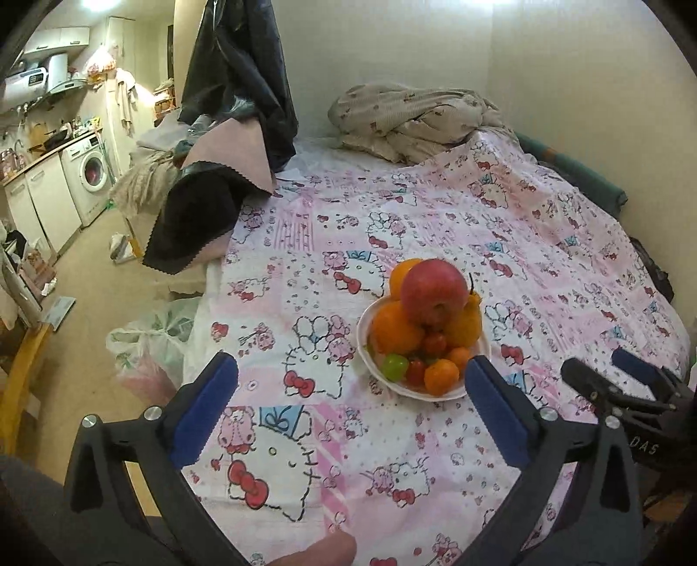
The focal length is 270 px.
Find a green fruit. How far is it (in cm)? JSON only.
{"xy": [394, 366], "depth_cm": 31.3}
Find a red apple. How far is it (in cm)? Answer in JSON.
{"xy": [434, 293], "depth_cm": 28.4}
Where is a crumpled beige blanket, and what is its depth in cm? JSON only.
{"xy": [410, 118], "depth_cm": 96.5}
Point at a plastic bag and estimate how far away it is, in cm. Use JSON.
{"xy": [148, 344], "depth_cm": 58.3}
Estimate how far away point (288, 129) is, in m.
0.714
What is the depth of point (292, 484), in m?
0.214
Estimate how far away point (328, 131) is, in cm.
145.0
